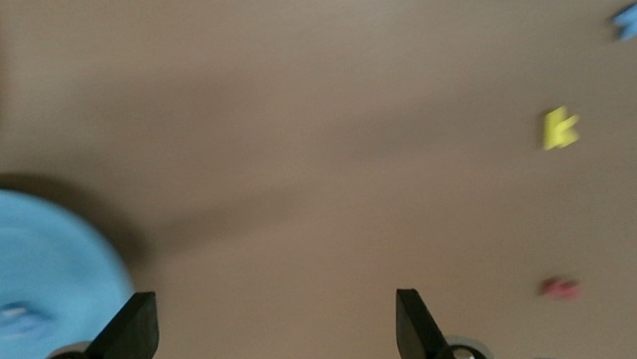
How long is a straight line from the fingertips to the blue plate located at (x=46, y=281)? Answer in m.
I'd put it at 0.249 m.

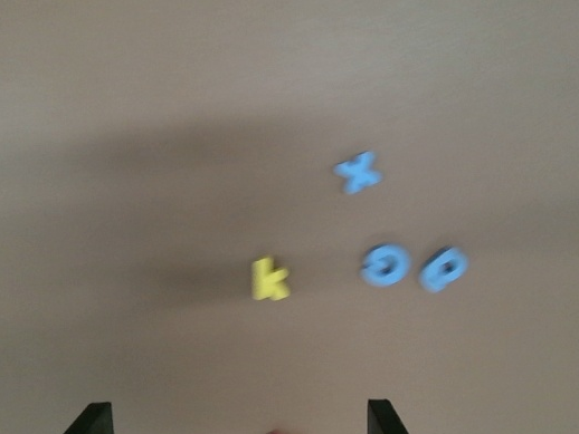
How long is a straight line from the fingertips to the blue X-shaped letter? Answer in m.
I'd put it at 0.200 m.

